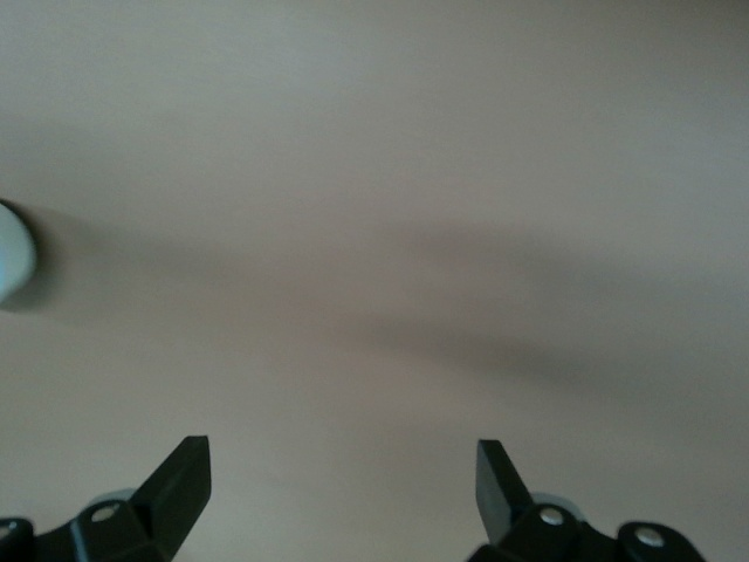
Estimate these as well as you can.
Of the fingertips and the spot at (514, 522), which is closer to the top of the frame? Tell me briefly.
The fingertips are closer to the top edge than the spot at (514, 522).

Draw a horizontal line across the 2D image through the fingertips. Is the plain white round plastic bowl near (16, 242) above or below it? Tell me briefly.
In the 2D image, the plain white round plastic bowl near (16, 242) is above the fingertips.

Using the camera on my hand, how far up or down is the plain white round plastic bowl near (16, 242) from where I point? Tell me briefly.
Shift 0.066 m up to line up.

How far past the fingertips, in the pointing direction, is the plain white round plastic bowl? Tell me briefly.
The plain white round plastic bowl is 0.287 m ahead.

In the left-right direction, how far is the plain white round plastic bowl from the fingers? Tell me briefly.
For the plain white round plastic bowl: 0.339 m left.

